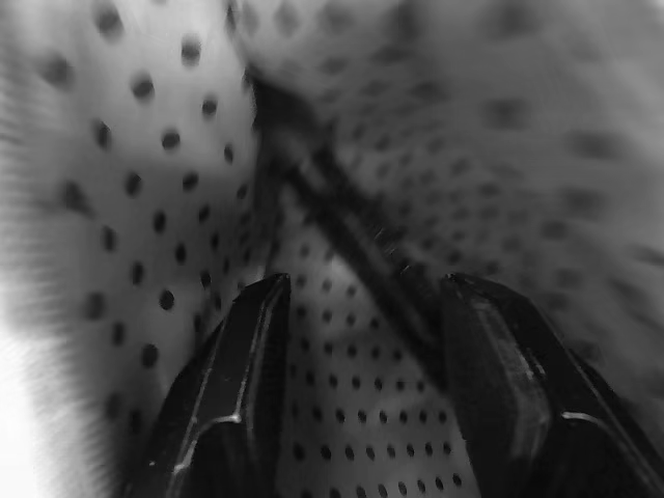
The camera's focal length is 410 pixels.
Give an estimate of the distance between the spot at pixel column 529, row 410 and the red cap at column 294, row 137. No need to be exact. 79 millimetres
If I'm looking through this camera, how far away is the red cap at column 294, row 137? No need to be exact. 105 millimetres
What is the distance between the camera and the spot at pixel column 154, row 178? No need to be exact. 71 millimetres
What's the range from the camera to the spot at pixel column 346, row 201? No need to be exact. 114 millimetres
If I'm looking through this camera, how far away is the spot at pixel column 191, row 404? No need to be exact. 62 millimetres
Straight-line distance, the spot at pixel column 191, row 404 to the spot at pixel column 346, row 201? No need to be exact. 69 millimetres
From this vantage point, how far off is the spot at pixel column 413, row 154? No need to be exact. 113 millimetres
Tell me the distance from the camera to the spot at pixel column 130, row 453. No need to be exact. 61 millimetres
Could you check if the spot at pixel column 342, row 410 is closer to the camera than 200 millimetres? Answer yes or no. yes
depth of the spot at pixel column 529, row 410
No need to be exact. 60 millimetres
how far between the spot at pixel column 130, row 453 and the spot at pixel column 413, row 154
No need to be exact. 94 millimetres
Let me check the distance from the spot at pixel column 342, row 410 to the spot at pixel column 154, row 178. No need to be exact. 84 millimetres
